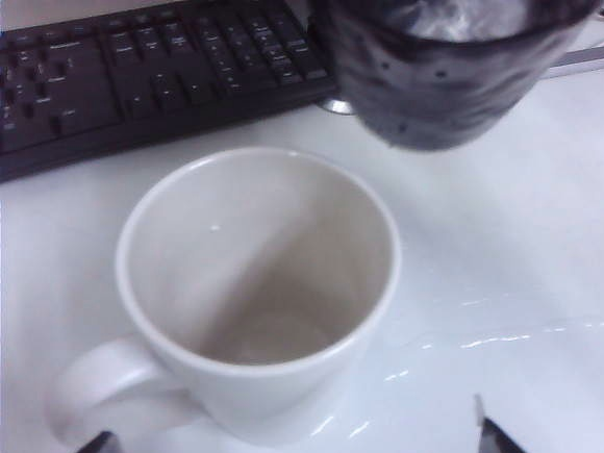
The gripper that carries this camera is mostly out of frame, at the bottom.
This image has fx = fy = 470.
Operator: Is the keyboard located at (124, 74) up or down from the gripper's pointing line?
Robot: In the gripper's own frame, pointing straight at the keyboard located at (124, 74) requires the gripper to move up.
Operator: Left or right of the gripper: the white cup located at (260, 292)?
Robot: Left, as far as I can tell.
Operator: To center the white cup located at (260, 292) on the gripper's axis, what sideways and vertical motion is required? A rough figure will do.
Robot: Shift 3 centimeters to the left and 5 centimeters down.
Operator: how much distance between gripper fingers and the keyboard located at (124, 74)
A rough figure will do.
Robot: Roughly 32 centimeters.
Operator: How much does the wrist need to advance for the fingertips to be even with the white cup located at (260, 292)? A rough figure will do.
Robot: About 13 centimeters along the axis.
